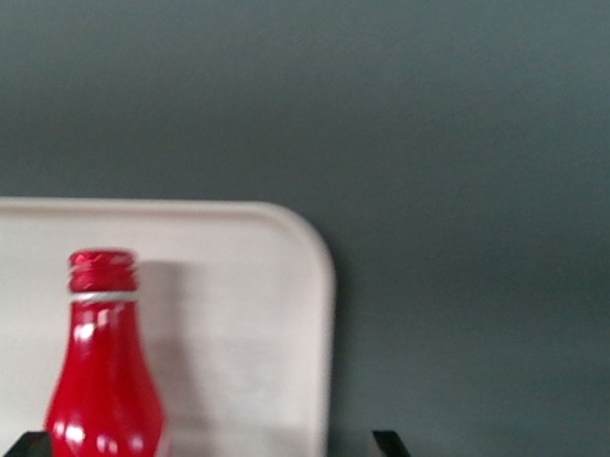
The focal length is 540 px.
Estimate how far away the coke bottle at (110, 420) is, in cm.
20.9
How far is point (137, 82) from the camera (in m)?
0.28
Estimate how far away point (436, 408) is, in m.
0.23
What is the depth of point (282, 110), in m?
0.26
